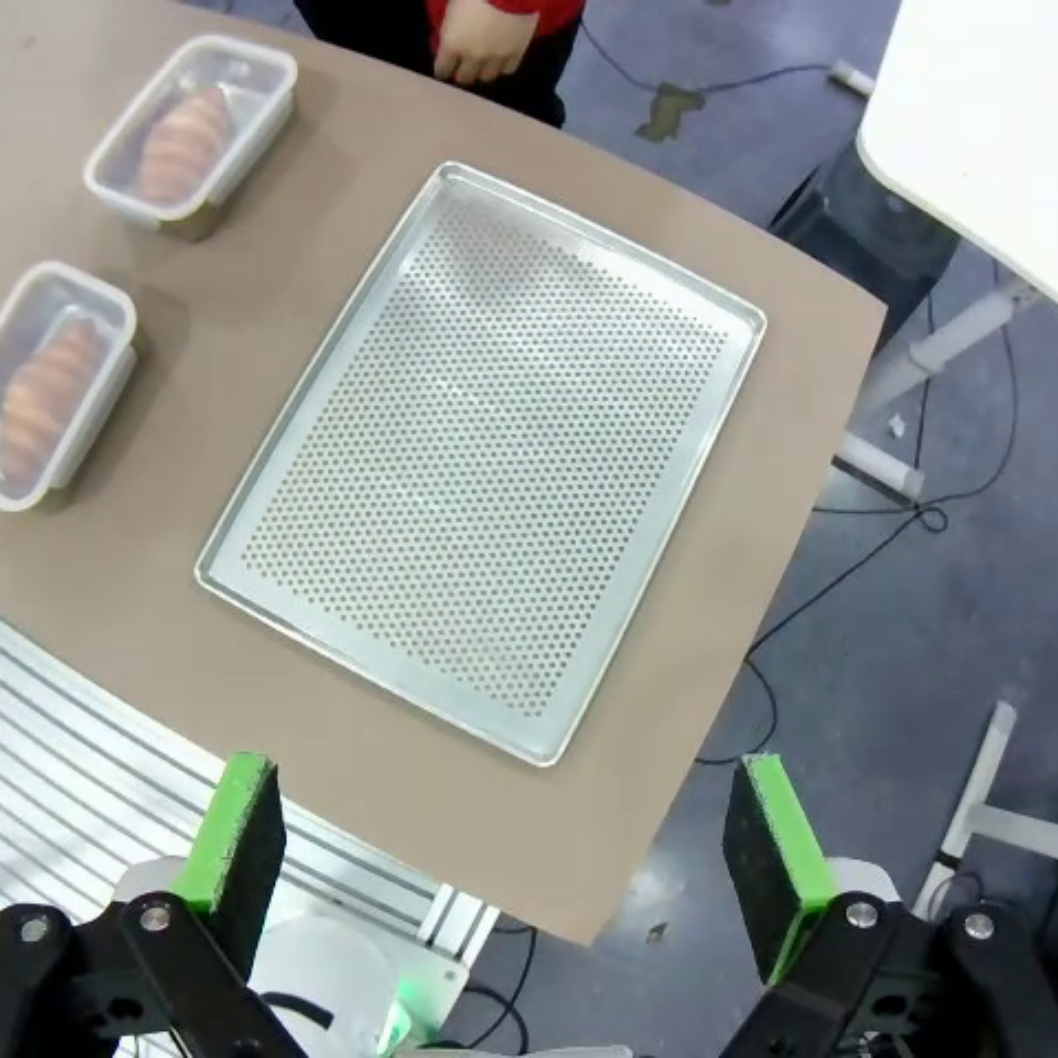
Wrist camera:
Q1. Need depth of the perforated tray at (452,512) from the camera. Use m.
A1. 0.601 meters

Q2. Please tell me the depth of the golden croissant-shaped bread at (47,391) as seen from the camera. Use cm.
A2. 56.9 centimeters

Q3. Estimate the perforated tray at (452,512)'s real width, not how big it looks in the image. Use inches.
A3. 12.2 inches

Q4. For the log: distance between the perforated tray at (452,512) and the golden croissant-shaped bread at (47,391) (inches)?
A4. 13.8 inches

